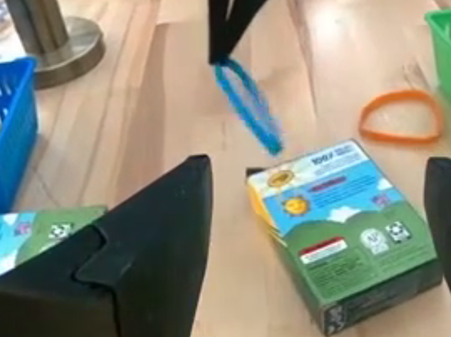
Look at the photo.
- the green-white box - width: 0.075 m
